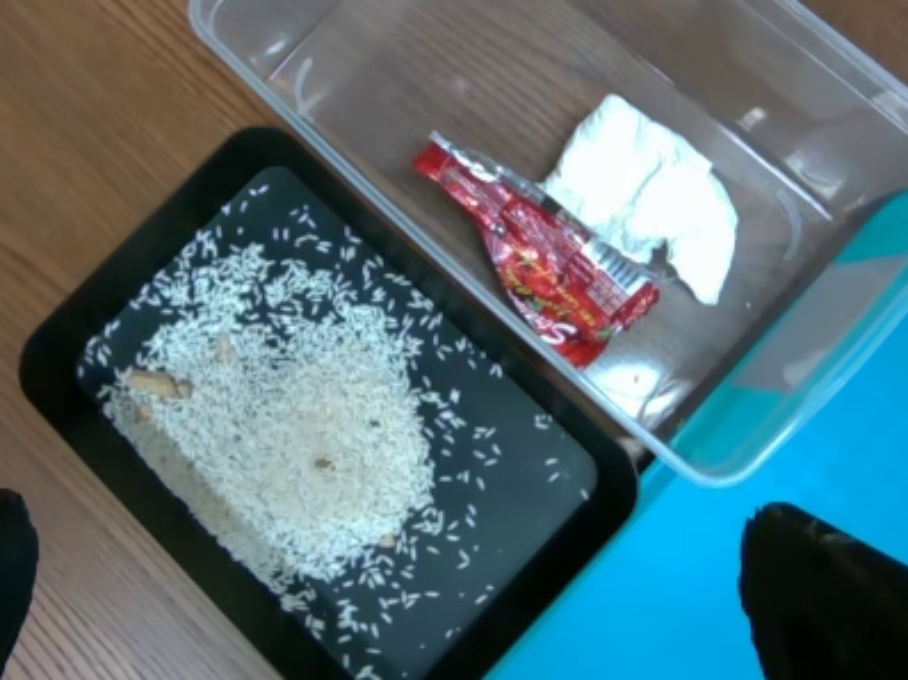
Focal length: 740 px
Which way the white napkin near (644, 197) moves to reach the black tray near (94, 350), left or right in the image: left.
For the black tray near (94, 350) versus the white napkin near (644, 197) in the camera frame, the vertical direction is down.
